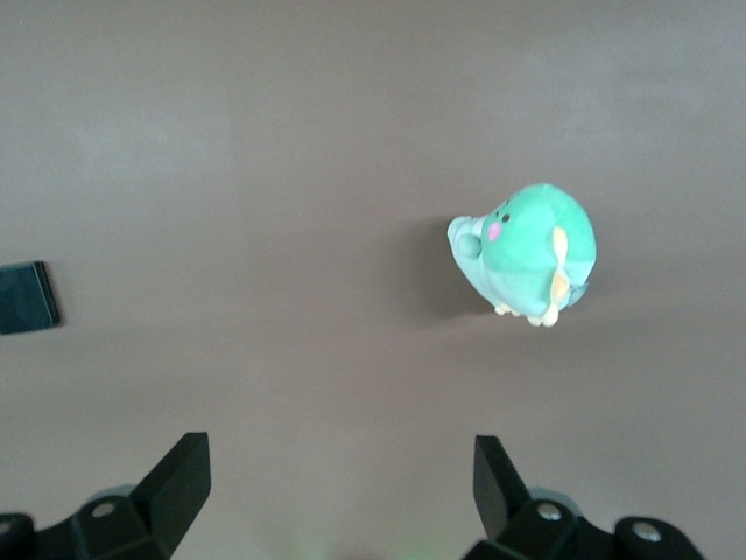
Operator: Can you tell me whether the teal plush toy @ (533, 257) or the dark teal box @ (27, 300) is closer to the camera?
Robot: teal plush toy
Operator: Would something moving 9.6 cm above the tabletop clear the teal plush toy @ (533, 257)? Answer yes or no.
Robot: No
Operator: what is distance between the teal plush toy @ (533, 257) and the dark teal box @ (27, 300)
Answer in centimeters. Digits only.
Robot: 58.9
